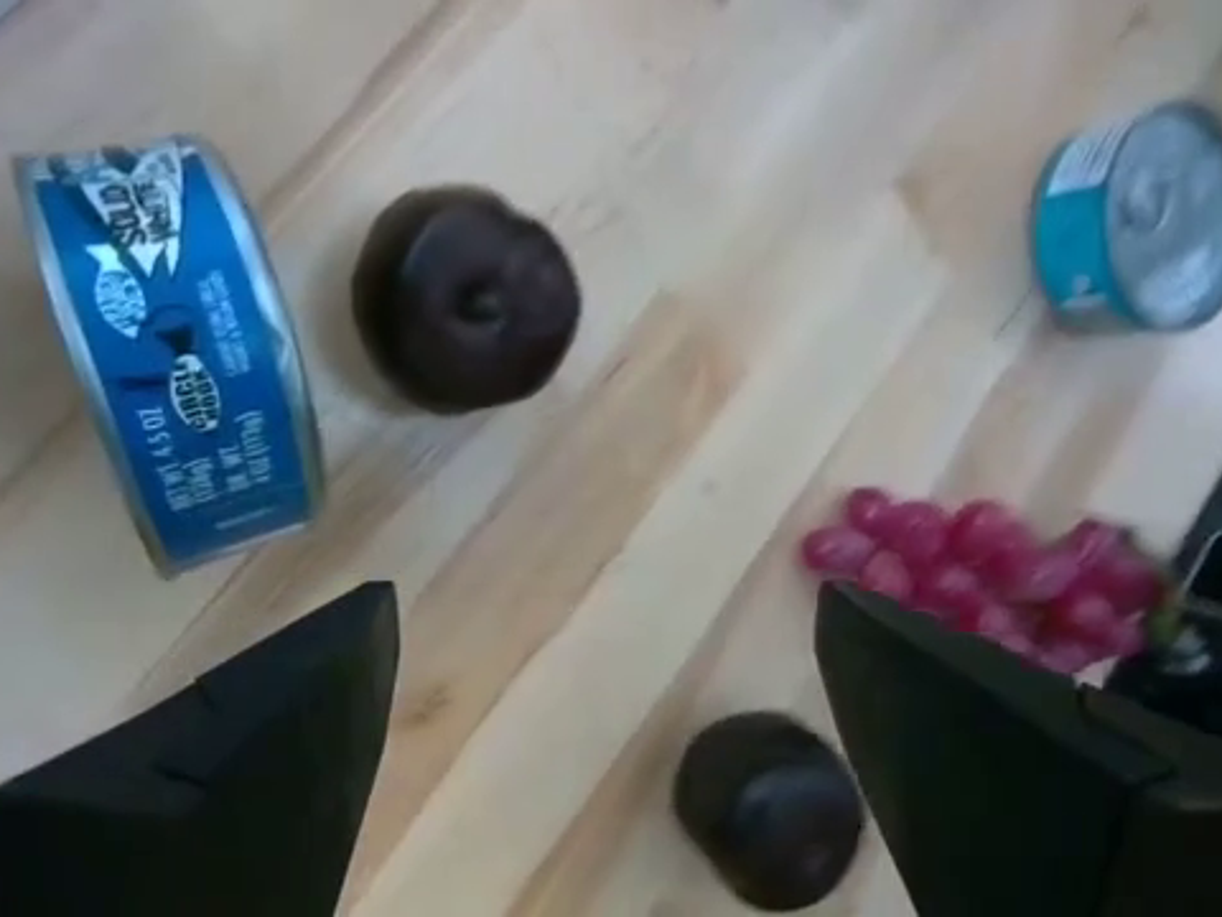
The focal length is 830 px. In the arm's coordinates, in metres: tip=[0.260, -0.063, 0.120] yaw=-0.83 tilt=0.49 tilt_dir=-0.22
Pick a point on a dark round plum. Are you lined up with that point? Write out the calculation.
Dark round plum: pixel (462, 296)
Where the gripper would land: (388, 501)
Offset right in the picture ≈ 0.007 m
Offset up in the picture ≈ 0.052 m
Picture right, in the arm's axes = (cos(yaw), sin(yaw)) = (cos(-0.83), sin(-0.83)) = (0.675, -0.738)
Picture up, in the arm's axes = (-sin(yaw), cos(yaw)) = (0.738, 0.675)
Move = offset right * picture right + offset up * picture up = 0.007 * (0.675, -0.738) + 0.052 * (0.738, 0.675) = (0.043, 0.030) m
New position = tip + move = (0.260, -0.063) + (0.043, 0.030) = (0.303, -0.033) m
Length of the move = sqrt(0.043^2 + 0.030^2) = 0.052 m
Lined up (within 0.02 m)? 0.052 >= 0.02, so no
